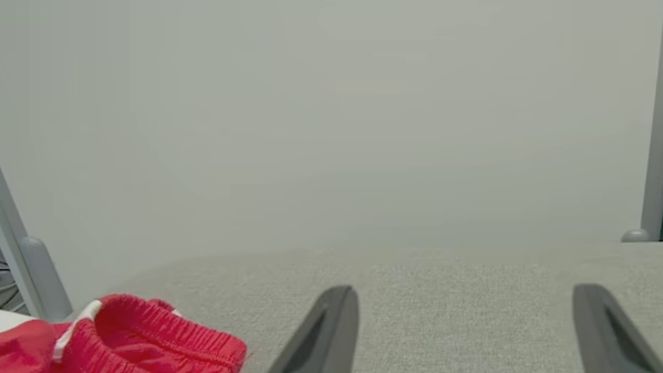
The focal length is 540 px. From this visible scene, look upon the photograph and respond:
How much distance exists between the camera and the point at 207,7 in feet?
2.552

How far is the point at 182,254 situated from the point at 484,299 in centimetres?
65.4

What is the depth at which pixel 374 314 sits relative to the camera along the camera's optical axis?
0.360m

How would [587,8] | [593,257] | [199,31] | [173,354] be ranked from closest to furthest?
[173,354] → [593,257] → [587,8] → [199,31]

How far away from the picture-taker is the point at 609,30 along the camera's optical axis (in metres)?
0.633

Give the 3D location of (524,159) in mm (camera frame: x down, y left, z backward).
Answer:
(-40, -259, -714)

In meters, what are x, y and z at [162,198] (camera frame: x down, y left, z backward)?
(0.022, 0.245, -0.897)

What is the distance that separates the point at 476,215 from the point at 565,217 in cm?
12.8

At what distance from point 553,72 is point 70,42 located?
64.6cm

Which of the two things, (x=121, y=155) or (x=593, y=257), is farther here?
(x=121, y=155)

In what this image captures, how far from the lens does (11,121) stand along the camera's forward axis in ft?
3.023

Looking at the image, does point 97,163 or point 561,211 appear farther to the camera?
point 97,163

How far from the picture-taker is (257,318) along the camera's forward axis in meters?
0.387

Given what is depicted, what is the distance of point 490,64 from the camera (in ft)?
2.266

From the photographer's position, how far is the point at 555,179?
71.0 cm

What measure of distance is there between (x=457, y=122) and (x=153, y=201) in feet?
1.560

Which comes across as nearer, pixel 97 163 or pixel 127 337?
pixel 127 337

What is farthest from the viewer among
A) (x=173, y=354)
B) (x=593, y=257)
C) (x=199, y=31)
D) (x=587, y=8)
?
(x=199, y=31)

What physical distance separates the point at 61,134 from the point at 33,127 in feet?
0.135

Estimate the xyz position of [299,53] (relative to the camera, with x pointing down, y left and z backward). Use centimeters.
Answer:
(-17.0, 3.7, -76.1)

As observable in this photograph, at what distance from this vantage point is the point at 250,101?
0.803 metres

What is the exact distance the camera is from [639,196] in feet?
2.232

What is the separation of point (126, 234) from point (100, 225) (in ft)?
0.140
